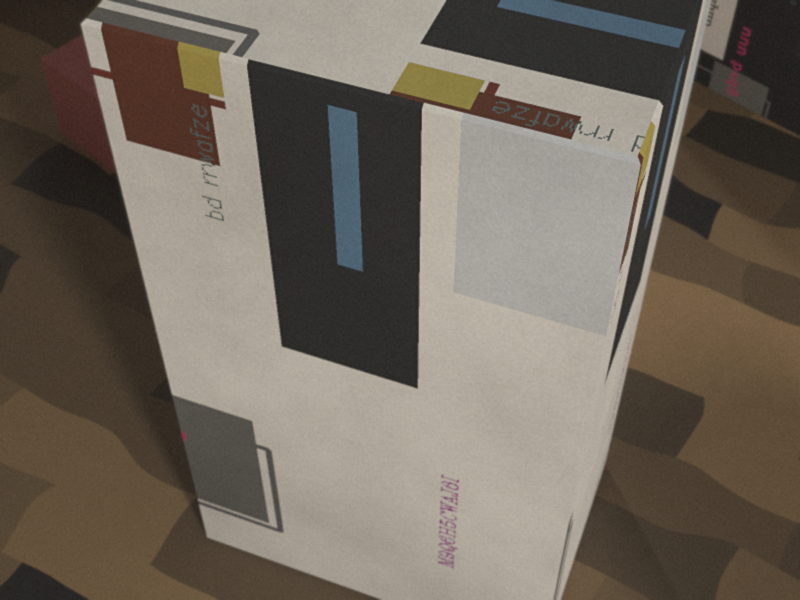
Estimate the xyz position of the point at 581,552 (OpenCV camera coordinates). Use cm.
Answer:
(4.9, 6.9, 33.1)

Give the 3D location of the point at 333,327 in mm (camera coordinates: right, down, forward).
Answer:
(-13, 5, 239)

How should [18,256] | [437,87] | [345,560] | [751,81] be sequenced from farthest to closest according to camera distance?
[751,81], [18,256], [345,560], [437,87]

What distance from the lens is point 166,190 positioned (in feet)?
0.75

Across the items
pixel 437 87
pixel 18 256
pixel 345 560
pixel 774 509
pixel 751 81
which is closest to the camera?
pixel 437 87

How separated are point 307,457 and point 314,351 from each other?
1.65 inches

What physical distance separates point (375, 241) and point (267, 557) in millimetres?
142

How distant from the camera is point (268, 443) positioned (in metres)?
0.28

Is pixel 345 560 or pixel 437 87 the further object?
pixel 345 560

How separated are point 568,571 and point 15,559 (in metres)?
0.15

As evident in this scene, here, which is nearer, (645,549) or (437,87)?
(437,87)

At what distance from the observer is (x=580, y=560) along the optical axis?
329 millimetres

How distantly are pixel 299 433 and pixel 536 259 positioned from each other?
92 millimetres

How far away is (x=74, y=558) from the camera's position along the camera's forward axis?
12.99 inches

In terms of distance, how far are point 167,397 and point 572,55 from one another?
20.7 centimetres

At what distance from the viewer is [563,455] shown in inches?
9.53

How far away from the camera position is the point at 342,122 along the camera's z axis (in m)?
0.20

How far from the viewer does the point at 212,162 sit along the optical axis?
8.52 inches

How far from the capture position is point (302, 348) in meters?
0.25

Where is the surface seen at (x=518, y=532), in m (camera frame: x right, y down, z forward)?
(0.026, 0.052, 0.270)

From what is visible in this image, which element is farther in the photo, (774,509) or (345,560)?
(774,509)

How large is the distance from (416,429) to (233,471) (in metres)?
0.07

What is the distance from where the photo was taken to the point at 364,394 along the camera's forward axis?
25.3cm
